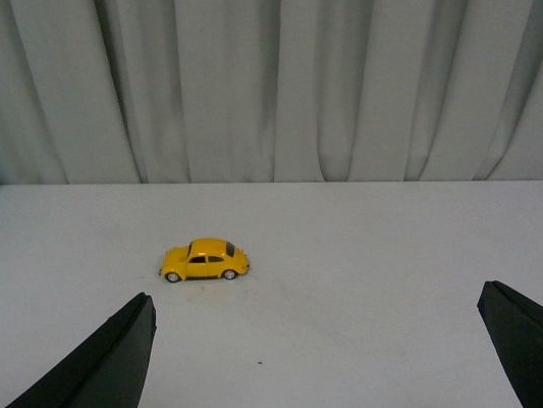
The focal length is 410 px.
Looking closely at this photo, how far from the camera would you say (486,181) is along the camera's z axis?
0.71m

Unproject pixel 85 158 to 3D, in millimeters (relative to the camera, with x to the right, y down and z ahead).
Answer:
(-292, -71, 631)

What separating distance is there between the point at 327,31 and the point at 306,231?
0.27m

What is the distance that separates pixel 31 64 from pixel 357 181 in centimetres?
50.3

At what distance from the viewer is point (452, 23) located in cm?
54.5

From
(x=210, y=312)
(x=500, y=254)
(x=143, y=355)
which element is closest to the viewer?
(x=143, y=355)

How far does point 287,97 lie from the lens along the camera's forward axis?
0.57 meters

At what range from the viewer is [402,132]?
60.8cm

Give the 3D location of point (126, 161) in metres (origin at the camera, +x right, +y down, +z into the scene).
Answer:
(-0.230, -0.067, 0.641)

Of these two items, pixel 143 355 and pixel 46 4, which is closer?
pixel 143 355

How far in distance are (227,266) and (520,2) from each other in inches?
19.38

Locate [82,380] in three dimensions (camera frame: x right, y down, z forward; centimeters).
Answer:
(-3.3, 3.1, 7.0)

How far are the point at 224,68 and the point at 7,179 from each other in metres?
0.40

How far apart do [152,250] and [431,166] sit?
44.3cm

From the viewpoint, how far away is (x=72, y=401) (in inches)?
2.63

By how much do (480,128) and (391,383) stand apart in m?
0.41

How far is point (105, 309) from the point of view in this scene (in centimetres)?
45.5

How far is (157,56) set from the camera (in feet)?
1.82

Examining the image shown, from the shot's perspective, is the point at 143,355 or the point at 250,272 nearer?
the point at 143,355

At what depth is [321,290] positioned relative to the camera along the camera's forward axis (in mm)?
482

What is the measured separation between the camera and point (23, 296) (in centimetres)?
47.5

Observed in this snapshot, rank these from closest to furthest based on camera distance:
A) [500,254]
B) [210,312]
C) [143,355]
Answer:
1. [143,355]
2. [210,312]
3. [500,254]
